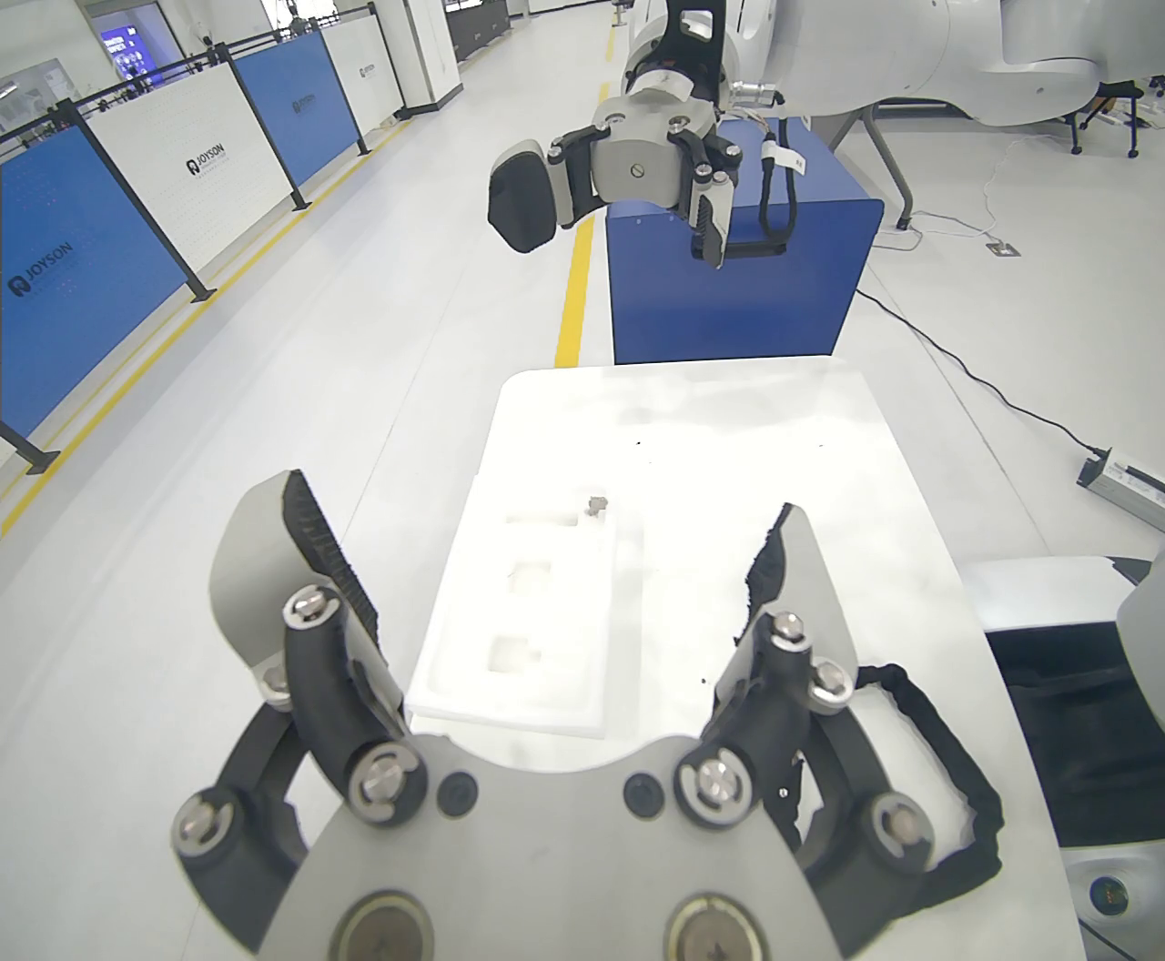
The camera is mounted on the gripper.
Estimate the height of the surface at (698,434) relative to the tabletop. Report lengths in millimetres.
0mm
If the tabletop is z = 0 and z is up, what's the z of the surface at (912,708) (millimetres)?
19mm
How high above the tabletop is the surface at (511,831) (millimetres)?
415mm
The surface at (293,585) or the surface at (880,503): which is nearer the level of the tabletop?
the surface at (880,503)
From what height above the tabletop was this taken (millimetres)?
484mm
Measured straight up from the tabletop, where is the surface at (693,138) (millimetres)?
414mm
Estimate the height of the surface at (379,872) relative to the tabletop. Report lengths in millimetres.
418mm
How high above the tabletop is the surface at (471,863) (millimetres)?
416mm
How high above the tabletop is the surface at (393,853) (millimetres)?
417mm
